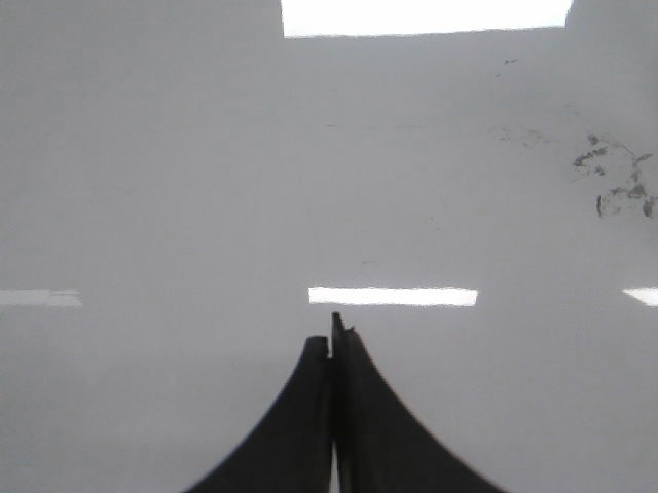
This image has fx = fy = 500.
How far does the spot at [357, 119] lie from the point of view of this shot? 0.360 meters
I'd like the distance from the camera to the spot at [133, 234]. 0.353 meters
Q: distance between the spot at [300, 454] and the bare whiteboard at pixel [205, 204]? 0.301 meters
Length of the straight line joining the spot at [545, 433] and the spot at [463, 301]? 0.093 meters
Which would the camera see as farther away: the spot at [300, 454] or the spot at [545, 433]? The spot at [545, 433]
Estimate depth: the bare whiteboard at pixel [205, 204]. 0.354 meters
